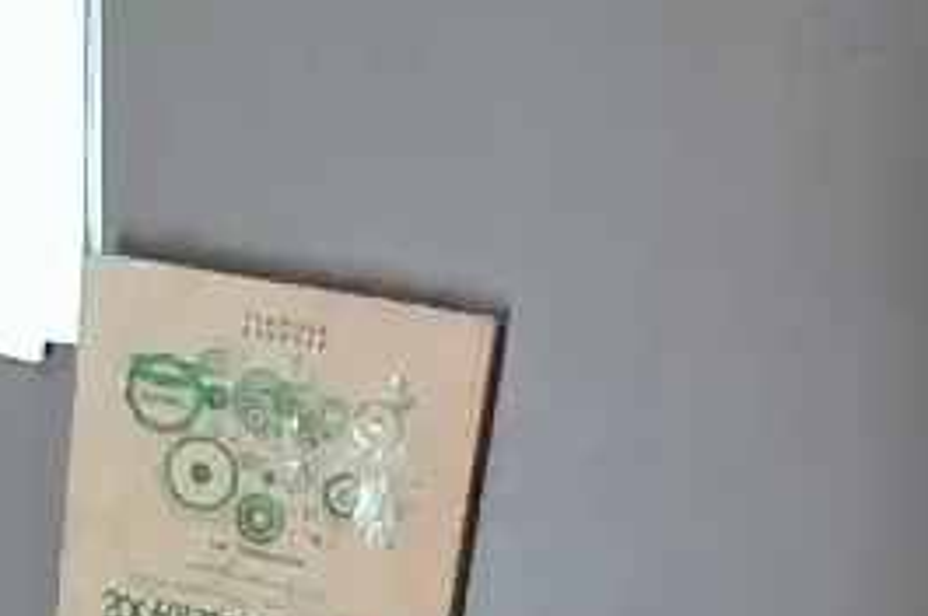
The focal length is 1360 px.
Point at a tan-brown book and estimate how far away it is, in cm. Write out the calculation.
Position in the image: (274, 439)
Opposite edges: (69, 520), (460, 575)
Apparent span = sqrt((460 - 69)^2 + (575 - 520)^2) = 395 px
True span: about 17.3 cm
Distance = focal length * true span / apparent span = 1360 * 17.3 / 395 = 59.6 cm
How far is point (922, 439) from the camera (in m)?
0.557
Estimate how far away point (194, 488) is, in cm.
57.5
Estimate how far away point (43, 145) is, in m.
0.561
